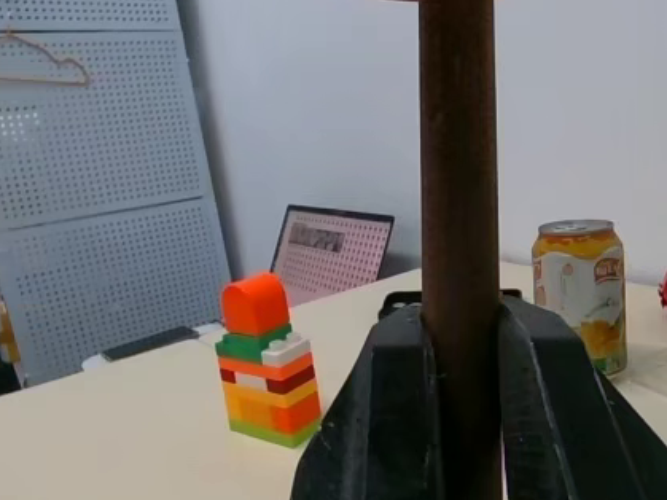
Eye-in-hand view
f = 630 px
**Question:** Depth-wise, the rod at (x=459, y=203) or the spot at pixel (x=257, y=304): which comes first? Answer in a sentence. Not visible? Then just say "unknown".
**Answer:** Comparing the rod at (x=459, y=203) with the spot at pixel (x=257, y=304), the nearer to the camera is the rod at (x=459, y=203).

